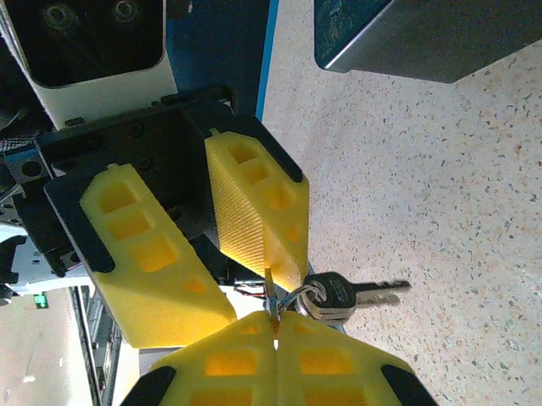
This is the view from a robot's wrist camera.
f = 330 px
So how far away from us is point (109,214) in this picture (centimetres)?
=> about 9.7 centimetres
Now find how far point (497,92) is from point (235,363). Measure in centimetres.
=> about 18.3 centimetres
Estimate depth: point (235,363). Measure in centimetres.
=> about 7.1 centimetres
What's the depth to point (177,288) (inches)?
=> about 3.5 inches
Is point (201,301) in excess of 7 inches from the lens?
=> no
